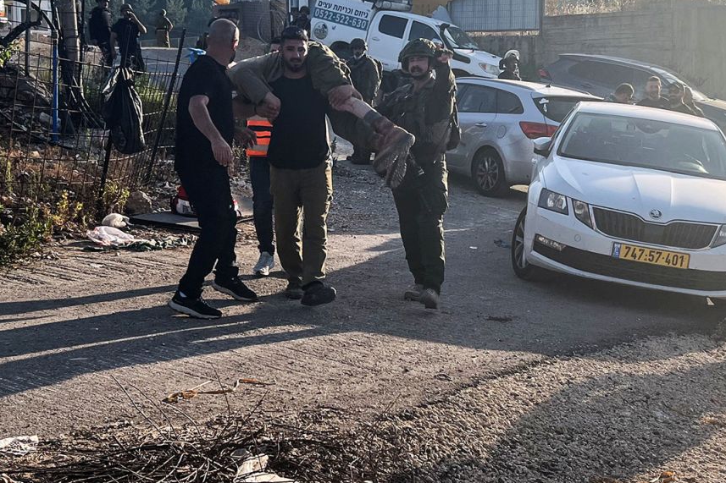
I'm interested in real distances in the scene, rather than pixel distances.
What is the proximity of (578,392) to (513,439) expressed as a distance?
0.85 m

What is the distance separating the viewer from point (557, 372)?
5.92 meters

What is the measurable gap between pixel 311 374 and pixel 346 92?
2.15m

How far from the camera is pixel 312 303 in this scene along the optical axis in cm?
724

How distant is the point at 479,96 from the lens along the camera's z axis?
48.0 ft

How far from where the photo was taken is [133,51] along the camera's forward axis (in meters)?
17.9

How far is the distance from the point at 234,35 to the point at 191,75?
375 millimetres

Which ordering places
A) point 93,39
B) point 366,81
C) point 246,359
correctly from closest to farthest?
point 246,359
point 366,81
point 93,39

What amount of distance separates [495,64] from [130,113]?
52.6ft

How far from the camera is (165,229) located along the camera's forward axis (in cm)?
1000

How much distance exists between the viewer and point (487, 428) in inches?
194

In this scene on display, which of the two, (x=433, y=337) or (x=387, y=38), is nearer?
(x=433, y=337)

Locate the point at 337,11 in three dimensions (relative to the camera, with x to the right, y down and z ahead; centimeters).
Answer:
(-64, -578, 2656)

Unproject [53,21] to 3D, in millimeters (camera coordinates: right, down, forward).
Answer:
(-4200, -2994, 14493)

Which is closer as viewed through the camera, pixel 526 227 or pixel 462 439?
pixel 462 439

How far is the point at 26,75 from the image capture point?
38.5ft

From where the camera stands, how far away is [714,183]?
28.5 ft

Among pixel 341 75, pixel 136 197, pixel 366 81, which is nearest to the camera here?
pixel 341 75

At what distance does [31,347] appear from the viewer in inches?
232

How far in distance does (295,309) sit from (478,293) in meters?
1.67

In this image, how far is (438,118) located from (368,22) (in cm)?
1915

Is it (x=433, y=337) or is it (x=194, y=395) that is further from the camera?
(x=433, y=337)

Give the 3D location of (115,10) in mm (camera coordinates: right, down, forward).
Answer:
(-11721, -10967, 50470)
